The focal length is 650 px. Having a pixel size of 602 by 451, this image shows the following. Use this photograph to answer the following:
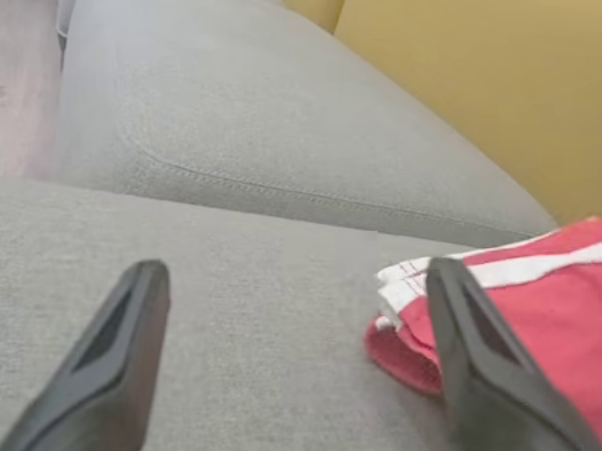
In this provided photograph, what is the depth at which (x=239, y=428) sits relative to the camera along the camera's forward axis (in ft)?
0.788

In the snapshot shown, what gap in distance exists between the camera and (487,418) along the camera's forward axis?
85mm

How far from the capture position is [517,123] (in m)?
0.965

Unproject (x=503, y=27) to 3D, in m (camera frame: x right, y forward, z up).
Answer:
(0.321, 1.040, 0.315)

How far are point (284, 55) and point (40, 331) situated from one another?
77.3 centimetres

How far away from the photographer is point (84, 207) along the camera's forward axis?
37.1 centimetres

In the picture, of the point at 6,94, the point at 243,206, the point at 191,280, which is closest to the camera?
the point at 191,280

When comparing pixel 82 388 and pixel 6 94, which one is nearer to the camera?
pixel 82 388

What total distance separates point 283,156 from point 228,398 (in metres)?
0.418

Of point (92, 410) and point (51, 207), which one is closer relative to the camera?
point (92, 410)

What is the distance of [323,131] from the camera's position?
713 millimetres

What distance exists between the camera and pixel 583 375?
25.1 centimetres

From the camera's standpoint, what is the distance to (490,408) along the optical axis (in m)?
0.084

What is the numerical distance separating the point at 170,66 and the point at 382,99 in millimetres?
346

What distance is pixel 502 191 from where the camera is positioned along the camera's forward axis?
2.643 feet

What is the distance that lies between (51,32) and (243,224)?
1.822m

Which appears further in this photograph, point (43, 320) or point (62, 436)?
point (43, 320)

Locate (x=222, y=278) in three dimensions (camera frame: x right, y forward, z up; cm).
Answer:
(-4.0, 33.3, -2.7)

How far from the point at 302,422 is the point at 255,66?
668mm

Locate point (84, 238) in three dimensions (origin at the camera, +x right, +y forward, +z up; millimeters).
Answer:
(-110, 331, -6)

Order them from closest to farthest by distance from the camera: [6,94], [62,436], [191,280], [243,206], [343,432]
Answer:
[62,436], [343,432], [191,280], [243,206], [6,94]

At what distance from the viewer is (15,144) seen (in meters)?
1.229

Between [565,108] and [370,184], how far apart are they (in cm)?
36.8
